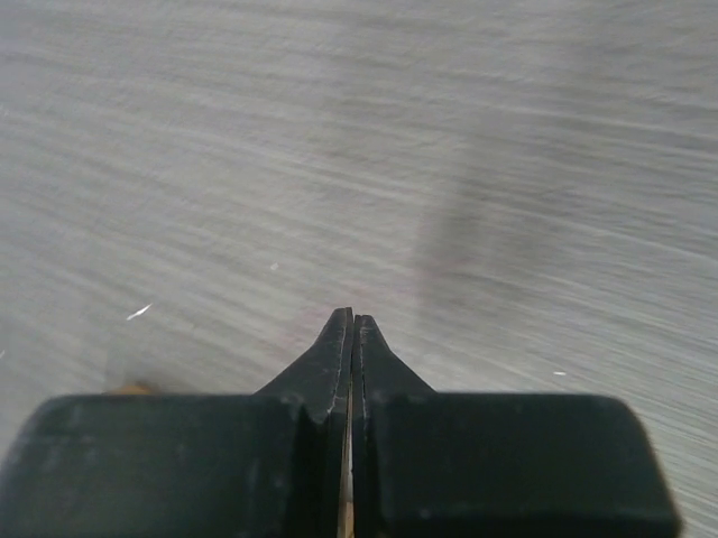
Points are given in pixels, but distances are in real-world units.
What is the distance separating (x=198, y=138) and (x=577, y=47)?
199 millimetres

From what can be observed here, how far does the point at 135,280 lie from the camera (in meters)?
0.29

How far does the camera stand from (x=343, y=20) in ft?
0.70

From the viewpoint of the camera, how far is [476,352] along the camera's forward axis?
214 millimetres

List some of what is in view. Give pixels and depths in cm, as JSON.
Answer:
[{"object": "grey wood-grain tabletop", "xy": [359, 135], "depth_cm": 21.9}]

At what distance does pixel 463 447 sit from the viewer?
0.103ft

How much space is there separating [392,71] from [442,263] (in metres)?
0.10

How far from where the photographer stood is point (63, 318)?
31.8cm

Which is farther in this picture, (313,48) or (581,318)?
(313,48)

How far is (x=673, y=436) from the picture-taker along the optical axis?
0.19 metres

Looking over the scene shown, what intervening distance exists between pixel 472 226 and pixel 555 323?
0.06m

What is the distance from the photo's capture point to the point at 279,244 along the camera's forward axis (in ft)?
0.80

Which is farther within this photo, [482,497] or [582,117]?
[582,117]

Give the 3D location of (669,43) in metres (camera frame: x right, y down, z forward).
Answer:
(0.120, -0.088, 0.170)

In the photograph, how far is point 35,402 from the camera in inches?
13.55

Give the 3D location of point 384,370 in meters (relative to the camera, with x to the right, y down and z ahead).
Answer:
(0.005, 0.021, 0.091)

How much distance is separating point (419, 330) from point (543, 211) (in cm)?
8.2

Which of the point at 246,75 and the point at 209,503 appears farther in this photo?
the point at 246,75
